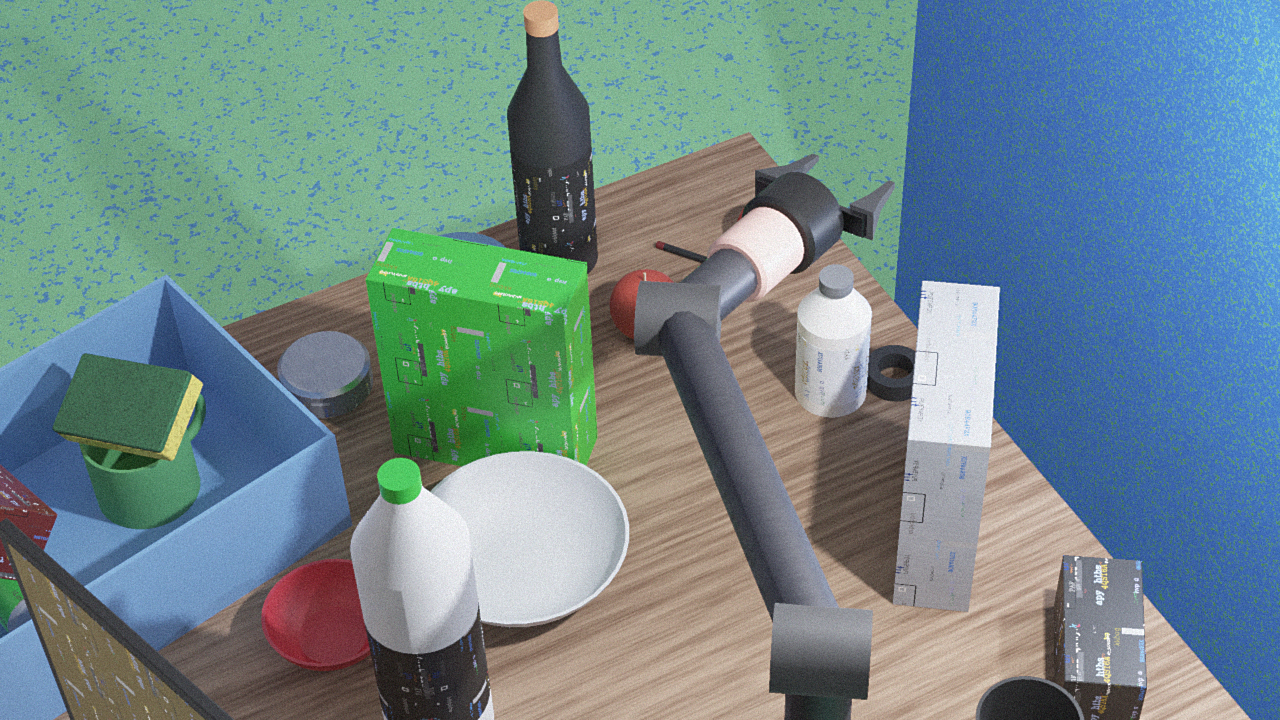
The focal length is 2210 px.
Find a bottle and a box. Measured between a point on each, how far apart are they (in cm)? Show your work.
Bottle: at (832, 345), depth ≈ 193.7 cm
Box: at (1101, 636), depth ≈ 174.6 cm
Gap in the image plane ≈ 30.3 cm
Depth gap = 193.7 - 174.6 = 19.1 cm
Total distance = √(gap in the image plane² + depth gap²) = √(30.3² + 19.1²) = 35.8 cm
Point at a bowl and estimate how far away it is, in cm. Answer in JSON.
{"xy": [537, 534], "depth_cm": 191.8}
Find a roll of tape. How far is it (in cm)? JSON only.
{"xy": [887, 384], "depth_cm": 200.6}
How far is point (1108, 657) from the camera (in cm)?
173.2
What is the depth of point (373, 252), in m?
3.13
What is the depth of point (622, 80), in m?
3.37
